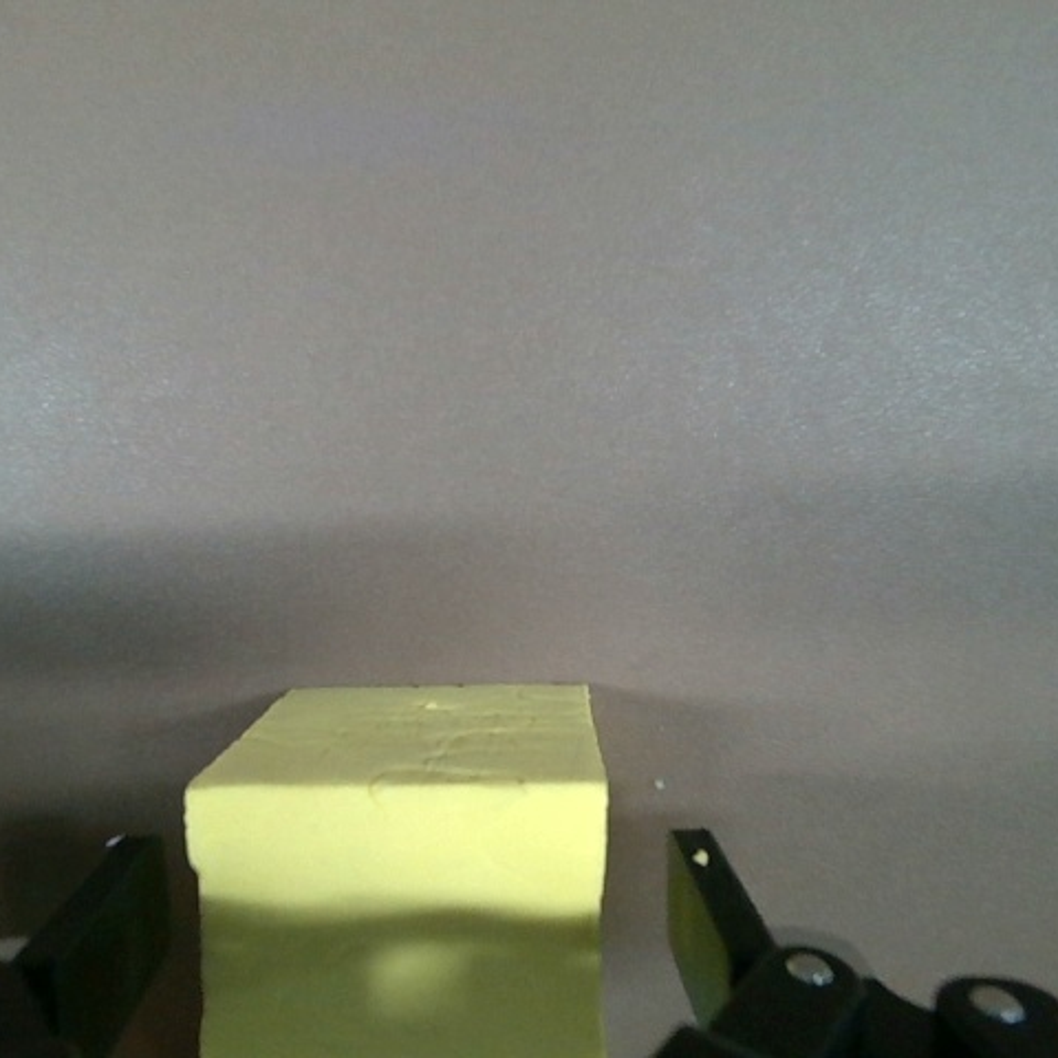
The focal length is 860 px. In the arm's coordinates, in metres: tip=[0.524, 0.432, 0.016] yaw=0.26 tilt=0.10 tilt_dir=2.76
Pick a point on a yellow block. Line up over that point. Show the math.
Yellow block: pixel (397, 836)
Where the gripper would land: (420, 842)
Gap right in the image ≈ 0.003 m
Gap up in the image ≈ 0.020 m
Image right, in the arm's axes = (cos(yaw), sin(yaw)) = (cos(0.26), sin(0.26)) = (0.966, 0.257)
Image up, in the arm's axes = (-sin(yaw), cos(yaw)) = (-0.257, 0.966)
Move = gap right × image right + gap up × image up = 0.003 × (0.966, 0.257) + 0.020 × (-0.257, 0.966) = (-0.002, 0.020) m
New position = tip + move = (0.524, 0.432) + (-0.002, 0.020) = (0.522, 0.452) m
Length of the move = √((-0.002)² + 0.020²) = 0.02010 m
Lined up already (within 0.02 m)? 0.02010 ≥ 0.02, so no
